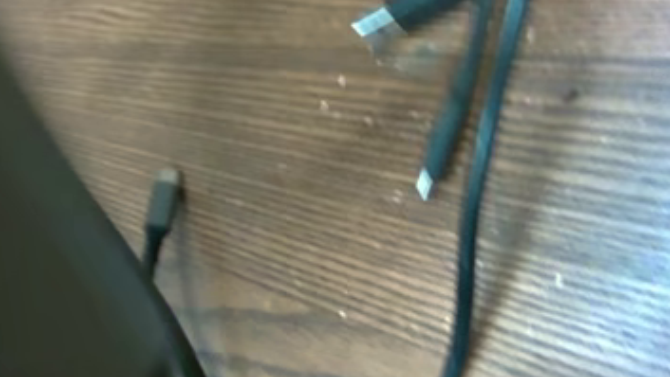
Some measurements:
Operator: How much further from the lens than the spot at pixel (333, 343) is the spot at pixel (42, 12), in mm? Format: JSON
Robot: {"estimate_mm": 155}
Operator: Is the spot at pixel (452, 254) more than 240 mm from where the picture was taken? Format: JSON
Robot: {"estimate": false}
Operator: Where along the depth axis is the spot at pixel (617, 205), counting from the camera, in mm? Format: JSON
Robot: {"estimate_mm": 160}
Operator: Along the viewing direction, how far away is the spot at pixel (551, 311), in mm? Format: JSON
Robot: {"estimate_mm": 165}
